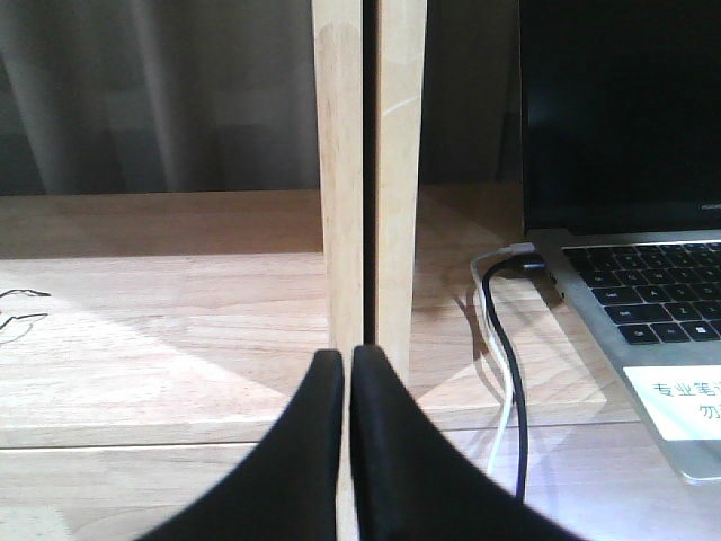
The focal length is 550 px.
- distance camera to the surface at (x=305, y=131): 646 mm
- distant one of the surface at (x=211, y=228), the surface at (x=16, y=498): The surface at (x=211, y=228)
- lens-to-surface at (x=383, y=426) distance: 84 mm
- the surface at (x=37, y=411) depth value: 312 mm
